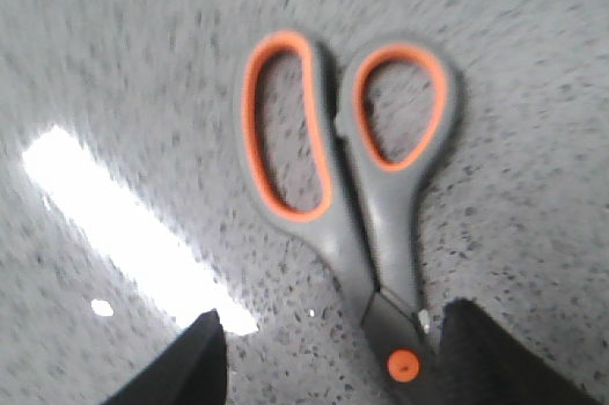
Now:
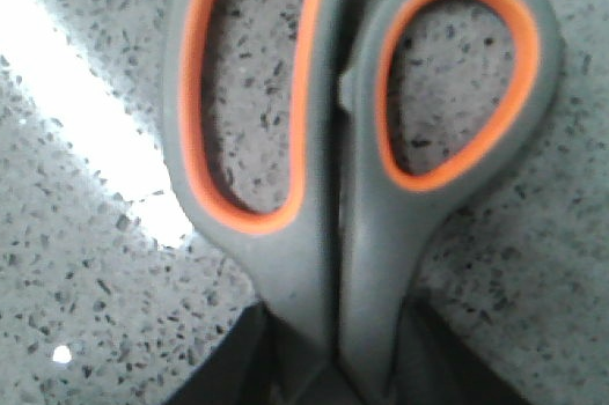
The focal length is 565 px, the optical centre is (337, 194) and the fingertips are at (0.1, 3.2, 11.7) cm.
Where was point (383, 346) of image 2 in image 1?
[407, 272]
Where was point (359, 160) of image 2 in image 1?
[359, 161]
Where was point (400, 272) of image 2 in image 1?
[402, 221]
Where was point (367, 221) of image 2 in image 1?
[374, 195]
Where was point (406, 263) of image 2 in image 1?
[404, 214]
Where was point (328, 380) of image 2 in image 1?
[377, 301]
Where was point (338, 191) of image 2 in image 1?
[351, 184]
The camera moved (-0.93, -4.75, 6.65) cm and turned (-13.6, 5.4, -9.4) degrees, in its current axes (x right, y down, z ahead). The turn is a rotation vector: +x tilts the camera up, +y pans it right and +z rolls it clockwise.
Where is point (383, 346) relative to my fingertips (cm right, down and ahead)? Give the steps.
Same point in image 1: (407, 272)
Lens distortion: small
Without the rotation = (407, 272) rotated by (13.6, -5.4, 9.4) degrees = (351, 144)
Shift in y = 144 − 346 = -202 px
Pixels from centre = 144 − 194 = -50 px
Depth = (focal length × move down − pixels from centre × move ahead) ÷ shift = (565 × (-4.75) − (-50) × 6.65) ÷ (-202) = (-2683.75 − (-332.5)) ÷ (-202) = -2351.25 ÷ (-202) = 11.6 cm
Right of the camera = (x − centre x) × depth ÷ focal length = (383 − 337) × 11.6 ÷ 565 = 0.9 cm
Down from the camera = (y − centre y) × depth ÷ focal length = (346 − 194) × 11.6 ÷ 565 = 3.1 cm
Offset = (right, down, depth) − fingertips = (0.9, 3.1, 11.6) − (0.1, 3.2, 11.7) = (0.8, -0.1, -0.1) cm
Is that point where the fingertips would close? yes
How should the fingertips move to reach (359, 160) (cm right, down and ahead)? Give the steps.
Same point in image 1: (359, 161)
Lens distortion: small
Without the rotation = (359, 161) rotated by (13.6, -5.4, 9.4) degrees = (322, 22)
Shift in y = 22 − 160 = -138 px
Pixels from centre = 22 − 194 = -172 px
Depth = (focal length × move down − pixels from centre × move ahead) ÷ shift = (565 × (-4.75) − (-172) × 6.65) ÷ (-138) = (-2683.75 − (-1143.8)) ÷ (-138) = -1539.95 ÷ (-138) = 11.2 cm
Right of the camera = (x − centre x) × depth ÷ focal length = (359 − 337) × 11.2 ÷ 565 = 0.4 cm
Down from the camera = (y − centre y) × depth ÷ focal length = (160 − 194) × 11.2 ÷ 565 = -0.7 cm
Offset = (right, down, depth) − fingertips = (0.4, -0.7, 11.2) − (0.1, 3.2, 11.7) = (0.3, -3.9, -0.5) cm
Is that point where the fingertips would close? no
